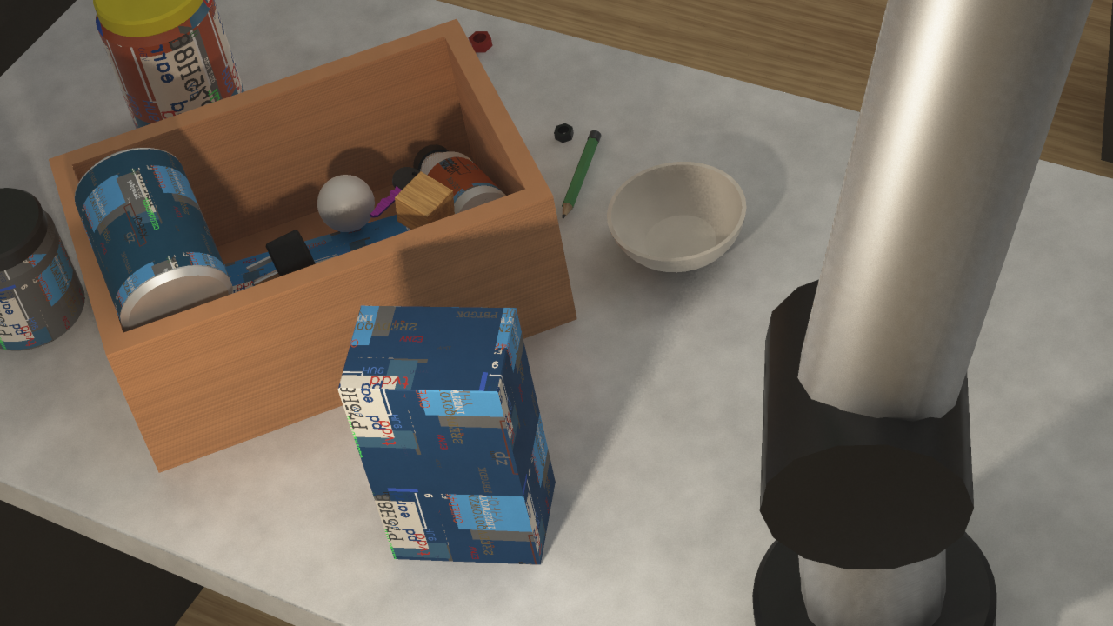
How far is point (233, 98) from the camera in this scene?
1.47m

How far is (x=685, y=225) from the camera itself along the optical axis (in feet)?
4.87

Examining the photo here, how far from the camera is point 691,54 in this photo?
287.7cm

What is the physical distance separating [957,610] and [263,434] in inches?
19.00

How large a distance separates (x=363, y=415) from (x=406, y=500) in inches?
3.23

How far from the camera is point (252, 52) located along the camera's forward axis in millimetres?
1686

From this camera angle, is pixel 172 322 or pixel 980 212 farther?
pixel 172 322

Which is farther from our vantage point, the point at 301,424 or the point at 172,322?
the point at 301,424

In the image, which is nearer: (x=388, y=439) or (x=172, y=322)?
(x=388, y=439)

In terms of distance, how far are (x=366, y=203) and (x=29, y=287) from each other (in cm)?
23.9

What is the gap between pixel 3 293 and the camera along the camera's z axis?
1.45 m

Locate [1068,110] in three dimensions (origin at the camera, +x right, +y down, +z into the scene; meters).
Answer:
(0.656, -0.259, 2.703)

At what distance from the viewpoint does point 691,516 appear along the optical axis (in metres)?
1.32

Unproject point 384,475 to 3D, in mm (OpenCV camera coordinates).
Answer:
(-103, 97, 1261)

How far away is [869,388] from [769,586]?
9.55 inches

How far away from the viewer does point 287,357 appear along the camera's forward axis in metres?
1.37

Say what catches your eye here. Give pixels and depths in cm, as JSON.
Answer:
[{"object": "pencil", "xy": [581, 171], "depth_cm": 153.0}, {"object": "key", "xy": [398, 183], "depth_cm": 146.7}]

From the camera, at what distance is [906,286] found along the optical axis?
3.179 feet
